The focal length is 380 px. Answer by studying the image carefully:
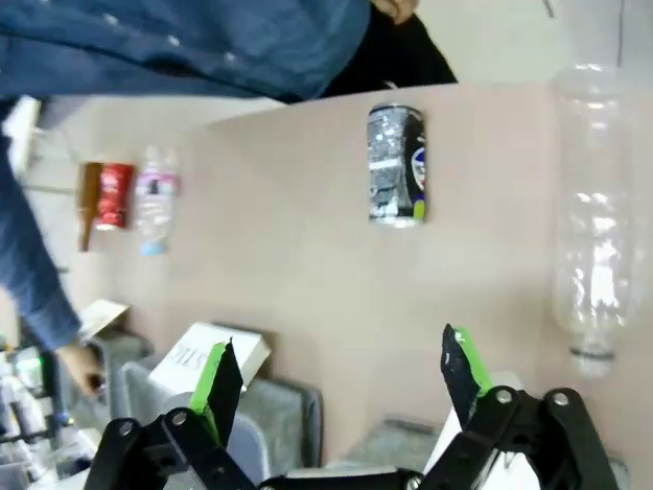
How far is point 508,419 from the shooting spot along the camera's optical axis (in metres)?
0.086

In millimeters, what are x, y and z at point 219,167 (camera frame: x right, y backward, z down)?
(-136, -470, -100)

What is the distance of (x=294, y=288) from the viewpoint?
40.8cm

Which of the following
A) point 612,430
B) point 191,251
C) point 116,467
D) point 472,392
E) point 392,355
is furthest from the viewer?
point 191,251

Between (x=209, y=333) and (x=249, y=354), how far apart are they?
70 mm

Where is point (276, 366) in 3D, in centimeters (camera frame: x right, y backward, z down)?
(-5.6, -40.9, 13.5)

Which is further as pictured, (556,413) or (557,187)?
(557,187)

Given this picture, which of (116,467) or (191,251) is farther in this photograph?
(191,251)

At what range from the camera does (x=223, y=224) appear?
0.469m

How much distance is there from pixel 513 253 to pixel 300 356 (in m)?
0.239

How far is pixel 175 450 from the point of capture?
0.090m

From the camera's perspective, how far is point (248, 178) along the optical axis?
44.6cm

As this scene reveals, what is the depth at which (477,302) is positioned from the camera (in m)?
0.295

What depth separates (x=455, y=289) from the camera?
306mm

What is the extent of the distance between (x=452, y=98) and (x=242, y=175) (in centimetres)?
26.1

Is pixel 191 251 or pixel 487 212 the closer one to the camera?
pixel 487 212

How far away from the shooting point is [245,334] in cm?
39.9

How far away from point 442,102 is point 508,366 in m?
0.230

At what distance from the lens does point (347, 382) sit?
1.175 ft

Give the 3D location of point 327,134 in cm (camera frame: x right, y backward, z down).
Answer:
(0.1, -38.7, -11.6)

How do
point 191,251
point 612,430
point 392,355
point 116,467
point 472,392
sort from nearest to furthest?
point 116,467
point 472,392
point 612,430
point 392,355
point 191,251

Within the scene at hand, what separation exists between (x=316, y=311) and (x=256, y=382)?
0.101 m

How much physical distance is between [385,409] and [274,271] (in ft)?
0.633
